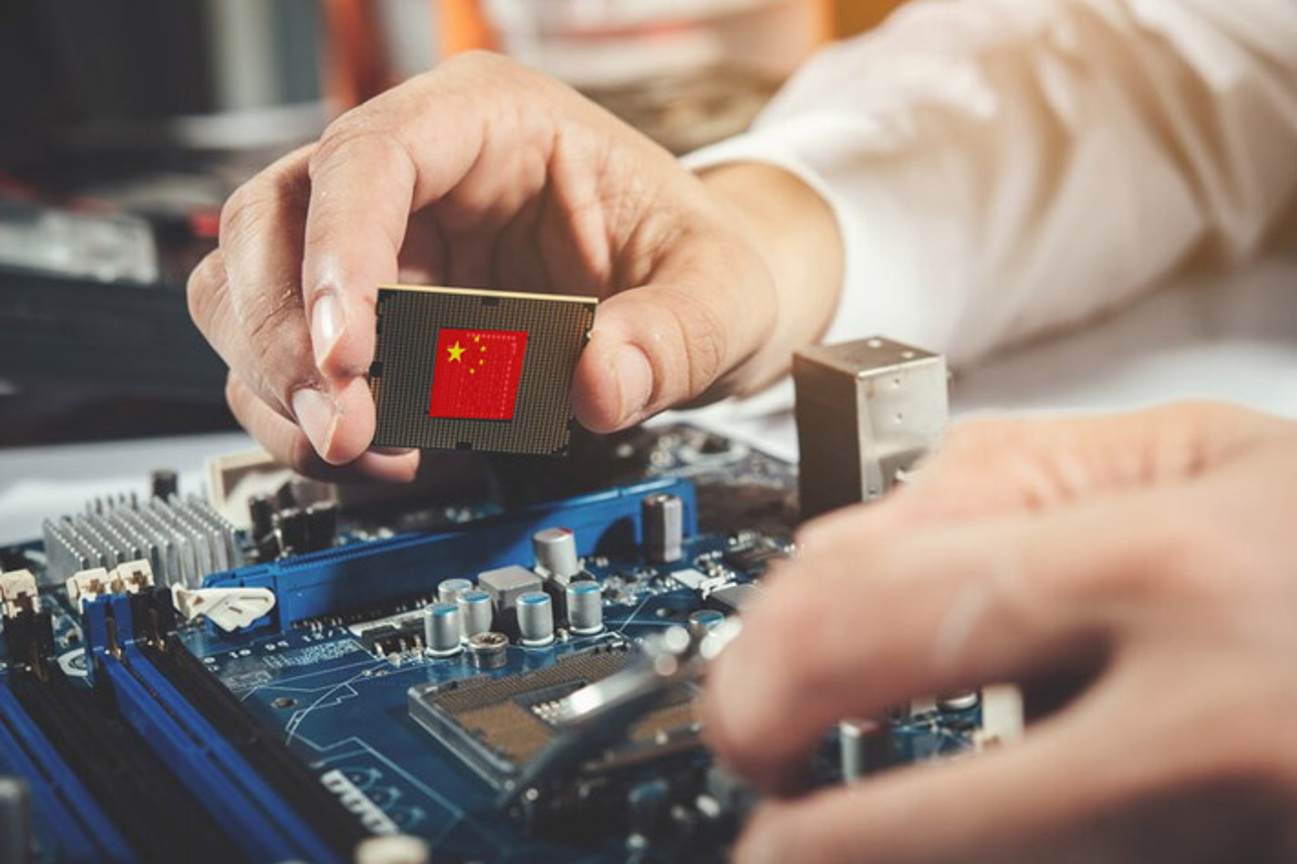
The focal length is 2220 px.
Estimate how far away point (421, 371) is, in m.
0.38
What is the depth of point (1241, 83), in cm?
58.9
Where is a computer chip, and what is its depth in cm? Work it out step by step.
Position in the image: (477, 369)
Edges: (369, 371), (576, 364)
Apparent size = √((576 - 369)² + (371 - 364)²) = 207 px
Physical size ≈ 3.6 cm
Distance from the camera = focal length · physical size / apparent size = 2220 · 3.6 / 207 = 38.6 cm
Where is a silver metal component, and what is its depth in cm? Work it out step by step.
Position in the image: (143, 537)
Edges: (44, 539), (236, 539)
Apparent size = 236 - 44 = 192 px
Physical size ≈ 3.6 cm
Distance from the camera = focal length · physical size / apparent size = 2220 · 3.6 / 192 = 41.6 cm
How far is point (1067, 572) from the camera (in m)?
0.28
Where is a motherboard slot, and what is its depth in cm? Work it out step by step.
Position in the image: (450, 552)
Edges: (209, 585), (695, 497)
Apparent size = √((695 - 209)² + (585 - 497)²) = 494 px
Physical size ≈ 9.1 cm
Distance from the camera = focal length · physical size / apparent size = 2220 · 9.1 / 494 = 40.9 cm
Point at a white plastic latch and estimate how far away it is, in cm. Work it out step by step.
Position in the image: (223, 605)
Edges: (172, 601), (273, 607)
Apparent size = √((273 - 172)² + (607 - 601)²) = 101 px
Physical size ≈ 1.8 cm
Distance from the camera = focal length · physical size / apparent size = 2220 · 1.8 / 101 = 39.6 cm
